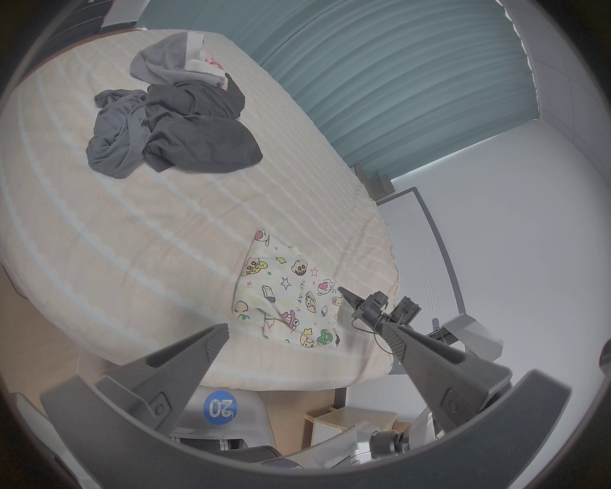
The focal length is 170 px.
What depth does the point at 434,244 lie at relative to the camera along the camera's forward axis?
990mm

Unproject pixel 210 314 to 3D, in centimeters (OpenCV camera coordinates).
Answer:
(-15.3, 11.2, 23.2)

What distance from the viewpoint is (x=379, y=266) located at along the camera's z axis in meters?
0.797

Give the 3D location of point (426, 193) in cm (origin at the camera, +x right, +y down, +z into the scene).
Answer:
(110.3, -46.2, 124.6)

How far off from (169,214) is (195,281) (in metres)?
0.122

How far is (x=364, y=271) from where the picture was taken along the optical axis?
73.7 centimetres

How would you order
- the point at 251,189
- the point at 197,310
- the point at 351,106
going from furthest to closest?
the point at 351,106 > the point at 251,189 > the point at 197,310

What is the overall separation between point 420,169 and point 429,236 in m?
0.867

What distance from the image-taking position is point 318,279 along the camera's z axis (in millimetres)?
420

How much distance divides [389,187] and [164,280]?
182.9 centimetres

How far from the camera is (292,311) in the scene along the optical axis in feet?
1.068

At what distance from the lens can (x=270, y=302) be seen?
29.5cm

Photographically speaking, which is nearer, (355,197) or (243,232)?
(243,232)

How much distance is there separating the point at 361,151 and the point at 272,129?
4.145 ft

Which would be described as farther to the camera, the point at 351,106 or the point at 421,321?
the point at 351,106

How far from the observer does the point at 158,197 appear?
21.6 centimetres

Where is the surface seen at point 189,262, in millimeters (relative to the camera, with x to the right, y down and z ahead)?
(-187, 29, 234)

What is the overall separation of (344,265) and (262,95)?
2.872 feet

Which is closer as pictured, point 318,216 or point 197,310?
point 197,310

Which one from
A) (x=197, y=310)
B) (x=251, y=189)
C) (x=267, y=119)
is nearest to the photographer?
(x=197, y=310)

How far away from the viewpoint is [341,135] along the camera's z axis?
1.391m

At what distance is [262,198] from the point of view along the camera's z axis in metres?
0.409

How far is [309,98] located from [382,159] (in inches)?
36.99
